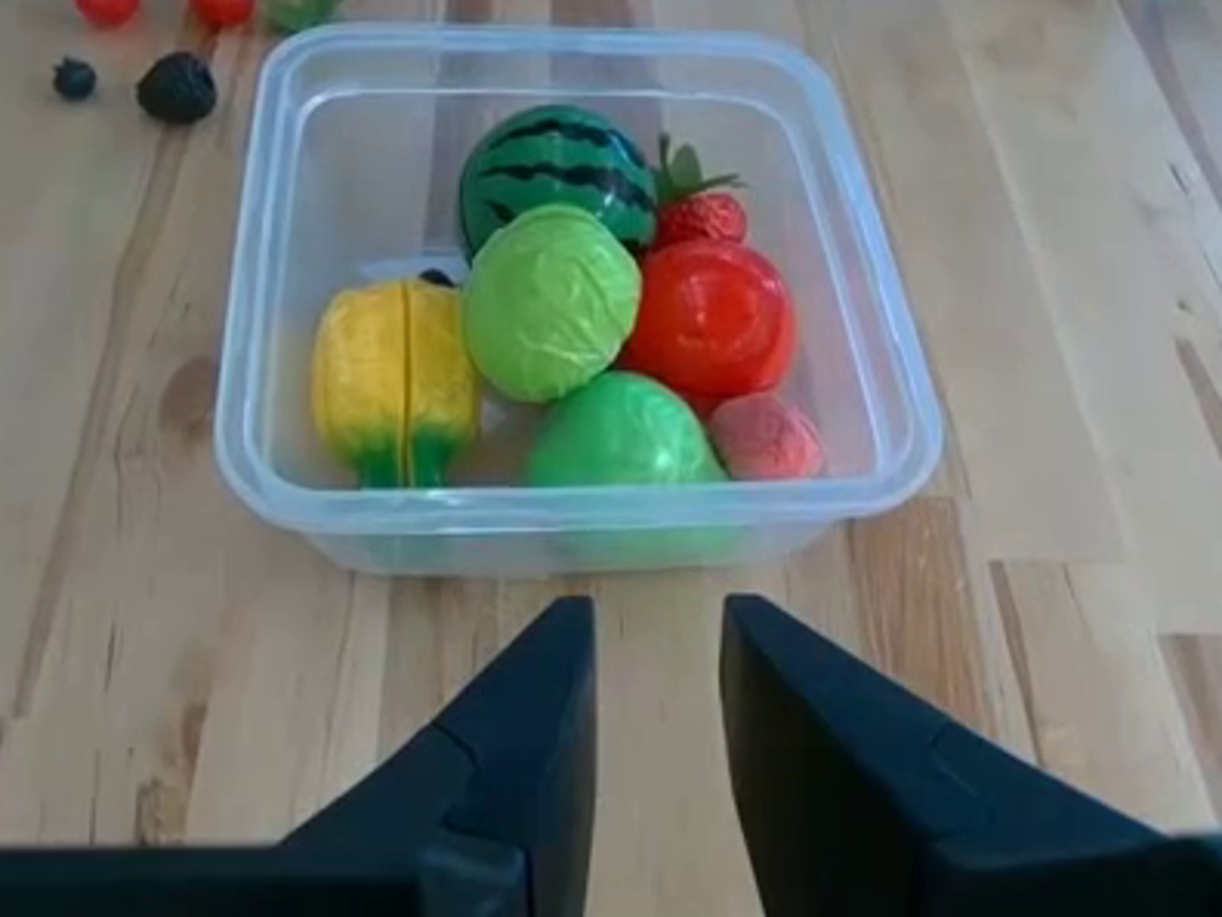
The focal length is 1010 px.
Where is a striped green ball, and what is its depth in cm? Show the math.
Location: (553, 155)
Edges: (460, 181), (651, 177)
Size in the image = √((651 - 460)² + (181 - 177)²) = 191 px
True size ≈ 5.8 cm
Distance from the camera = focal length × true size / size in the image = 1010 × 5.8 / 191 = 30.7 cm
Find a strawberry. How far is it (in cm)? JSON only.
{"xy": [698, 214], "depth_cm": 32.0}
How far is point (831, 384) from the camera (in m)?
0.278
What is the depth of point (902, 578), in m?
0.301
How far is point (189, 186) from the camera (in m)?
0.358
